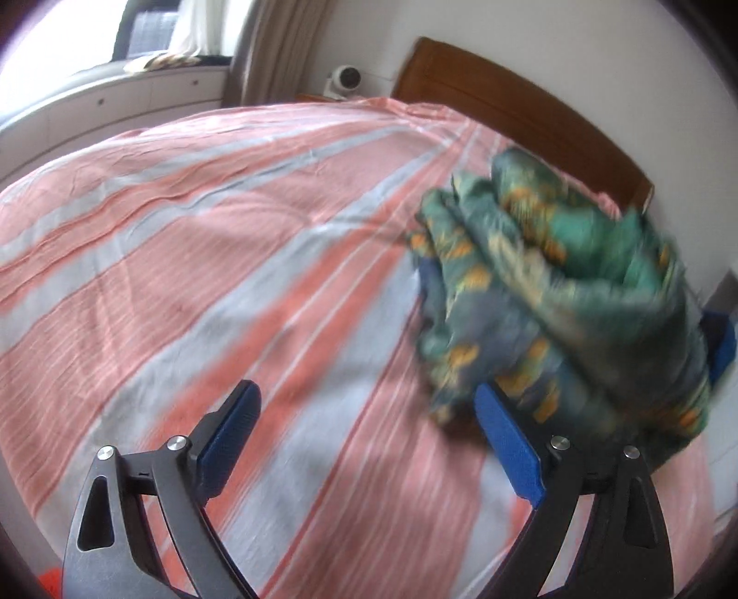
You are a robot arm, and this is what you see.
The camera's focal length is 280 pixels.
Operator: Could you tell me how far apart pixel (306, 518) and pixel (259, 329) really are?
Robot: Best guess: 4.0 inches.
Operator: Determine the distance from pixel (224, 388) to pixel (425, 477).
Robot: 4.2 inches or so.
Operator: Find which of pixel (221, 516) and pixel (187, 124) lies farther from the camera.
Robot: It would be pixel (187, 124).
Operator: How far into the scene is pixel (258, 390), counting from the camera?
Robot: 4.1 inches or so.
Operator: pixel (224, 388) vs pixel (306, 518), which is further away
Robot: Pixel (224, 388), it's more distant.
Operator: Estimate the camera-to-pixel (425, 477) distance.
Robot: Roughly 4.7 inches.
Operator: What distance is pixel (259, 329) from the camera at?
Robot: Approximately 5.9 inches.
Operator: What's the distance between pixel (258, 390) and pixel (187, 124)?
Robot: Best guess: 21.0 inches.
